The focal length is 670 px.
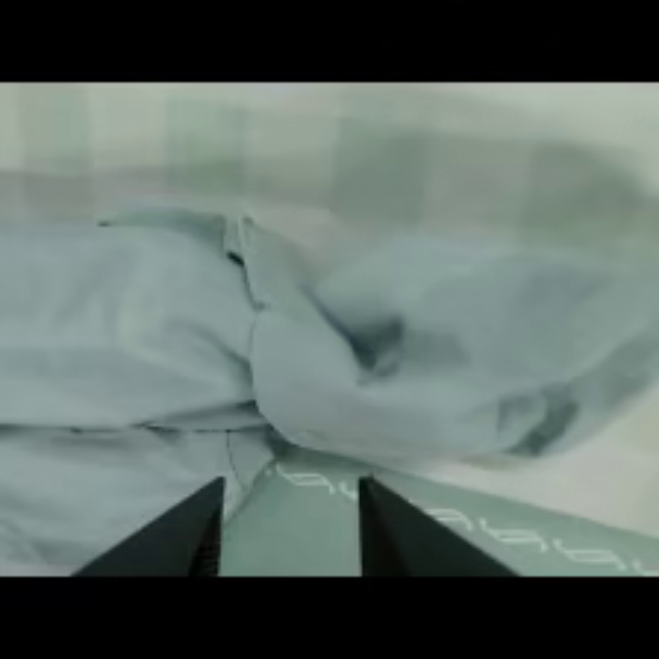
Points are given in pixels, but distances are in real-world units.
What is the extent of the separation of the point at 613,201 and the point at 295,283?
0.14 m

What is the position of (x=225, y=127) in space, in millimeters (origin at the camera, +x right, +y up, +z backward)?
(-28, 110, -312)

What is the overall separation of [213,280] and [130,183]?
0.06 m

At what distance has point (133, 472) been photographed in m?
0.40

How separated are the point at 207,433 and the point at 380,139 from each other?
0.603 feet

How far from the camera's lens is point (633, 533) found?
0.32 m

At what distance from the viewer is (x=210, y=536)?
0.556 ft

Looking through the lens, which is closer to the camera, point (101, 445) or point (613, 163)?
point (613, 163)

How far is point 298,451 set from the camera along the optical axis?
1.199ft

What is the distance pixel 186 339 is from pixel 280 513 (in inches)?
4.44

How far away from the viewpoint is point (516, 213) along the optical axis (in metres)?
0.29

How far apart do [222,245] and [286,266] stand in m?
0.04

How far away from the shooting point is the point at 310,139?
0.30 metres

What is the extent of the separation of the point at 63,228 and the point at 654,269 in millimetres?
282

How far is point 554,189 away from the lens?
0.28 metres

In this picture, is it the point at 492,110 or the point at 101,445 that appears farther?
the point at 101,445

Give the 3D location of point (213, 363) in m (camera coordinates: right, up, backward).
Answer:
(-0.038, 0.001, -0.349)

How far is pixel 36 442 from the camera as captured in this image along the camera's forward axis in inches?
16.05

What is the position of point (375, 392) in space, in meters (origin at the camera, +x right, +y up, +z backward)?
(0.043, -0.013, -0.326)

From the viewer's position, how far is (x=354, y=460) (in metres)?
0.36
